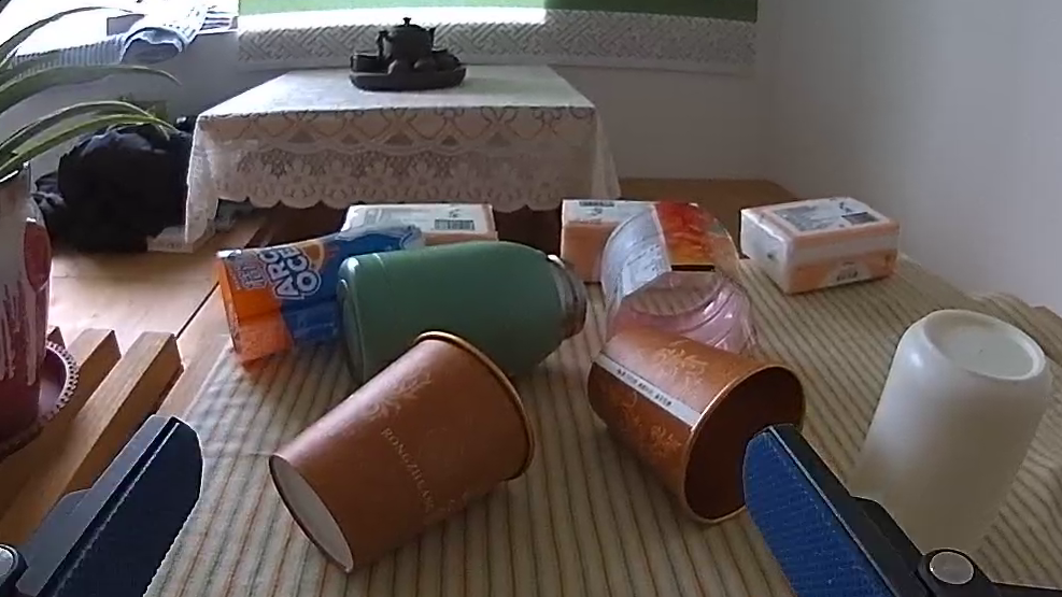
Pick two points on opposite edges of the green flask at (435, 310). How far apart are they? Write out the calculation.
Physical size: about 13.0 cm
Opposite edges: (339, 313), (586, 307)
Size in pixels = sqrt((586 - 339)^2 + (313 - 307)^2) = 247 px
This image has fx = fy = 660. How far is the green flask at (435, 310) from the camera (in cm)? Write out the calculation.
Distance from the camera = focal length * physical size / size in pixels = 660 * 13.0 / 247 = 34.7 cm
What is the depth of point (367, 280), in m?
0.31
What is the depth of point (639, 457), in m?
0.27
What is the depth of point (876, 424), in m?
0.22
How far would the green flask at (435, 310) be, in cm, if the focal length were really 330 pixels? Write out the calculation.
Distance from the camera = focal length * physical size / size in pixels = 330 * 13.0 / 247 = 17.4 cm
